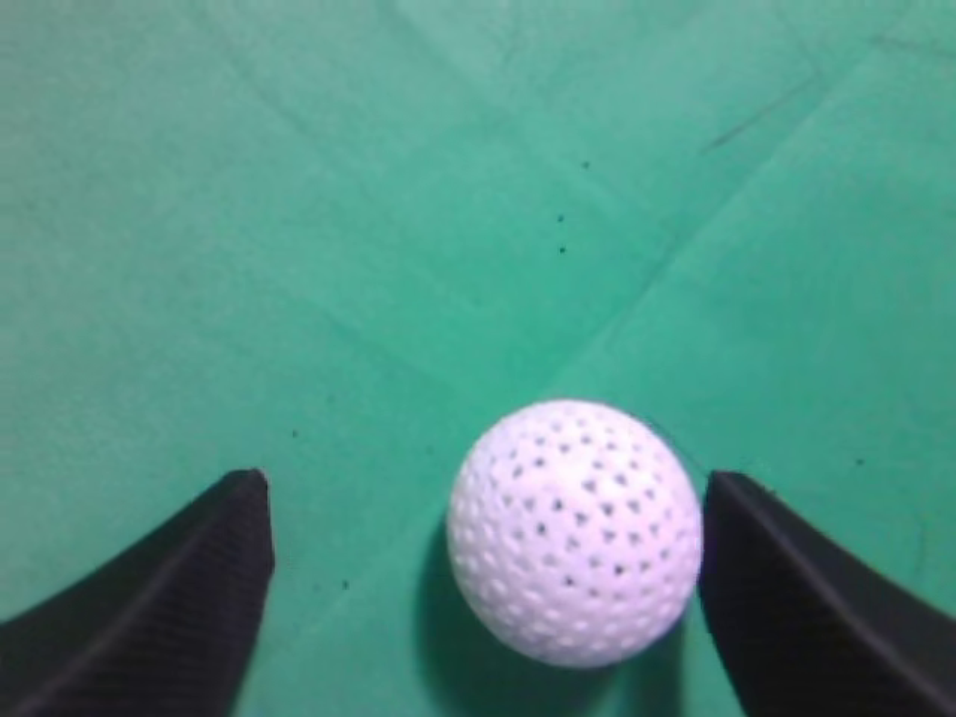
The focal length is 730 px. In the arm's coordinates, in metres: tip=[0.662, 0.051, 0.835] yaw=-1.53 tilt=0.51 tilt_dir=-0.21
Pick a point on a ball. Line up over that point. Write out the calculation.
Ball: pixel (577, 532)
Going straight down, the gripper lands at: (491, 527)
Offset right in the picture ≈ 0.009 m
Offset up in the picture ≈ 0.002 m
Picture right, in the arm's axes = (cos(yaw), sin(yaw)) = (cos(-1.53), sin(-1.53)) = (0.041, -0.999)
Picture up, in the arm's axes = (-sin(yaw), cos(yaw)) = (0.999, 0.041)
Move = offset right × picture right + offset up × picture up = 0.009 × (0.041, -0.999) + 0.002 × (0.999, 0.041) = (0.002, -0.009) m
Goal = tip + move = (0.662, 0.051) + (0.002, -0.009) = (0.664, 0.042) m
Length of the move = √(0.002² + (-0.009)²) = 0.009 m
Already lined up (within 0.02 m)? 0.009 < 0.02, so yes
